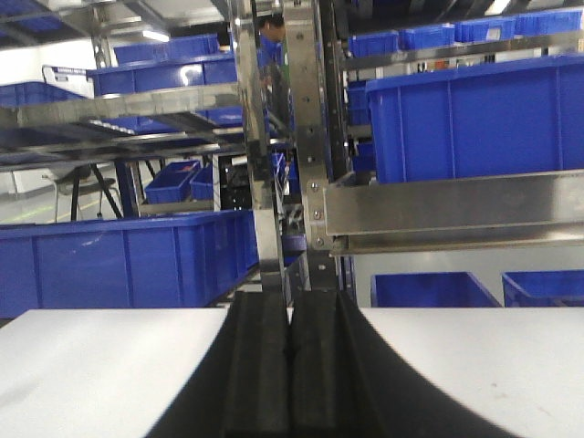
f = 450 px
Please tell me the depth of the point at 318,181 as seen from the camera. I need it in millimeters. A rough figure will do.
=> 789 mm.
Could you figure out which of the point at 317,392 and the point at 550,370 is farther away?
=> The point at 550,370.
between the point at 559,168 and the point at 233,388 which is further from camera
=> The point at 559,168.
